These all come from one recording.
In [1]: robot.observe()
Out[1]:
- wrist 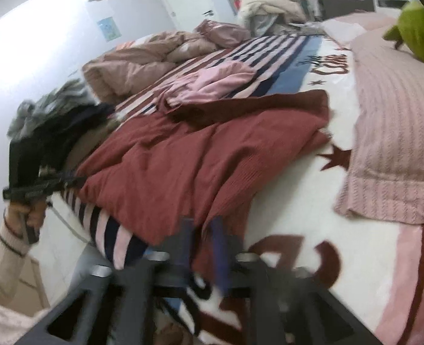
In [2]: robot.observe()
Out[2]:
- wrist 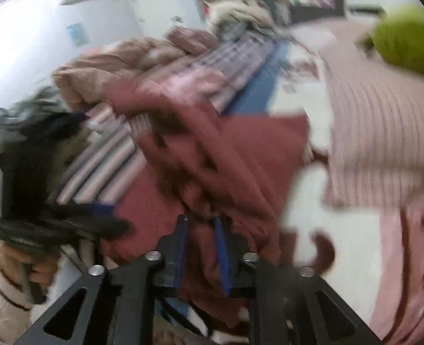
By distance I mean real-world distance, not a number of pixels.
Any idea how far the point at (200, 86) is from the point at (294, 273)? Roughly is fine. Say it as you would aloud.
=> forty-two centimetres
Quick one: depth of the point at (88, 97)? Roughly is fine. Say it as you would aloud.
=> sixty-five centimetres
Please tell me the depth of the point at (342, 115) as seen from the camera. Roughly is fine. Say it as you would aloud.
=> twenty centimetres
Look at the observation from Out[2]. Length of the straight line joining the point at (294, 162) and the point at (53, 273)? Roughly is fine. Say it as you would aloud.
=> thirty-one centimetres
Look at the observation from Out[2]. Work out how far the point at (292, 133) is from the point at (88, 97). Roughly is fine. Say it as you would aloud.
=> eighty-three centimetres
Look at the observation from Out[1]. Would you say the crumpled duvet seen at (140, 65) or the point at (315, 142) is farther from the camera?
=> the crumpled duvet seen at (140, 65)
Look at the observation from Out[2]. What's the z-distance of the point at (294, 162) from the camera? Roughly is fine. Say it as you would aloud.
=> nineteen centimetres
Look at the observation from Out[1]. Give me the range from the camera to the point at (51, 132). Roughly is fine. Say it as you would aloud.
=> thirty centimetres
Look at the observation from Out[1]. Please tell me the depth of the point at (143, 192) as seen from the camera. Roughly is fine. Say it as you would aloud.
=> twenty centimetres
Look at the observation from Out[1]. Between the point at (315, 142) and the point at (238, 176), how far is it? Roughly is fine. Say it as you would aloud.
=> eleven centimetres
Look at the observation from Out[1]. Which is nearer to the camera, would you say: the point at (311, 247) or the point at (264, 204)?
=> the point at (311, 247)
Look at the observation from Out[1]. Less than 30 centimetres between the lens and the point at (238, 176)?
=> yes
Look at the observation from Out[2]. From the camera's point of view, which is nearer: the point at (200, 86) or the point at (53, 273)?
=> the point at (53, 273)
